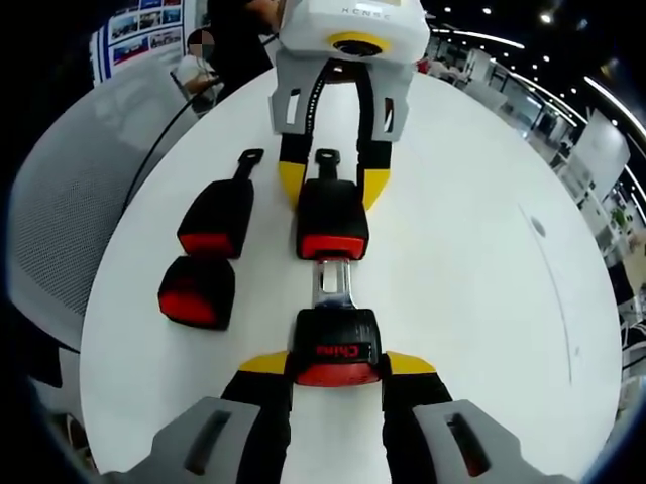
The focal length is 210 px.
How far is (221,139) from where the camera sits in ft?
0.87

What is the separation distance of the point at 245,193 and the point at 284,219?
0.04m

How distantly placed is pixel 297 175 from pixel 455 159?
0.928 ft

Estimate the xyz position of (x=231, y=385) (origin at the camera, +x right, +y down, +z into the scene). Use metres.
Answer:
(-0.039, 0.054, 0.066)

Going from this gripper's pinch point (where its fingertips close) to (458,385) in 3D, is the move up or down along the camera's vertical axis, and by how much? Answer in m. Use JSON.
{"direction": "down", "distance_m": 0.043}

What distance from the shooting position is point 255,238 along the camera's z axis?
0.570 ft

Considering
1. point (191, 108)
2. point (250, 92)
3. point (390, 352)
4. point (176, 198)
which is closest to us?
point (390, 352)

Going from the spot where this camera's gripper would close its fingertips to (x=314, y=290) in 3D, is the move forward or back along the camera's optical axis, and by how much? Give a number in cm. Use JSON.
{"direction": "forward", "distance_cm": 2.6}

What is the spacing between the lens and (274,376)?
77 mm

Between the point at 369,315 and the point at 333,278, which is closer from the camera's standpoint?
the point at 369,315

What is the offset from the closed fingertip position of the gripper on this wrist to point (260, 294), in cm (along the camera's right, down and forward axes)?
(-5.4, -2.9, 2.3)

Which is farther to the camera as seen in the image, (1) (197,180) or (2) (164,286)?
(1) (197,180)

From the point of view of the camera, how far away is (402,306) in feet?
0.50

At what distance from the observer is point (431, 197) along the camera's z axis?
0.736ft

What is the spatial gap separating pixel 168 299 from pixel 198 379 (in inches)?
2.34

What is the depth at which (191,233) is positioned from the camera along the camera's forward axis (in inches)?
5.29

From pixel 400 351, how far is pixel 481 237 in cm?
16.5

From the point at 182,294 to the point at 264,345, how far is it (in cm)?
6.4

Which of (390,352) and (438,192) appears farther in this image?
(438,192)

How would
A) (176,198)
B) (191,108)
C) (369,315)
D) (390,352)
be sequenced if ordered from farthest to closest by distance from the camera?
(191,108), (176,198), (369,315), (390,352)

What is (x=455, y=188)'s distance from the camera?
0.24 metres

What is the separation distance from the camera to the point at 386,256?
0.17 meters

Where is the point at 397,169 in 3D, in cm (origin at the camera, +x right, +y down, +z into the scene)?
(8.4, -10.0, 24.5)

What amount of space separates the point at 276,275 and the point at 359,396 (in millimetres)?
106

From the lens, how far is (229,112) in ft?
1.08

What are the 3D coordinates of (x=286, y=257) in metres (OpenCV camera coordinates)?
(-0.035, 0.006, 0.167)

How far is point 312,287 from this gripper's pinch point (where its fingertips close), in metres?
0.05
